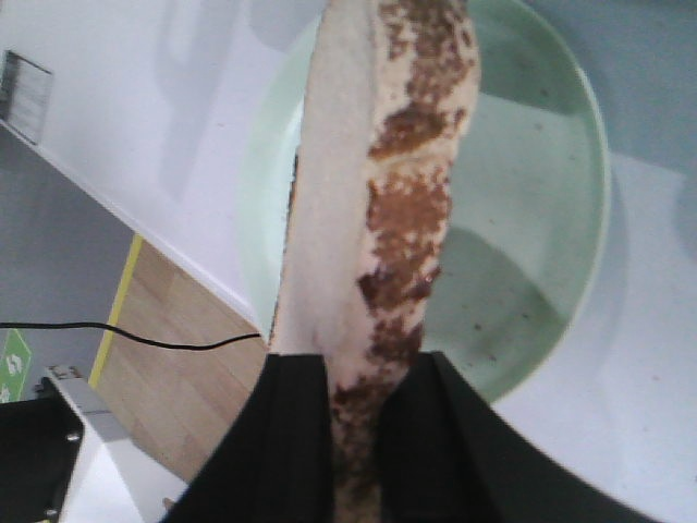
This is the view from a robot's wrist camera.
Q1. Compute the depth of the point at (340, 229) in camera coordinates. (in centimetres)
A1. 9.5 centimetres.

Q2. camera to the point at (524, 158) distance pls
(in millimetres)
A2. 211 millimetres.

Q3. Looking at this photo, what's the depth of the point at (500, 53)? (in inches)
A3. 8.5 inches.

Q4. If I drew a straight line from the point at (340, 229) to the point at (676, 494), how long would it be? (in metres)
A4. 0.161 metres.

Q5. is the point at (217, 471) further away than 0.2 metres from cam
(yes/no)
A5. No.

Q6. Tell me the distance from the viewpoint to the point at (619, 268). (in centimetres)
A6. 19.2 centimetres.

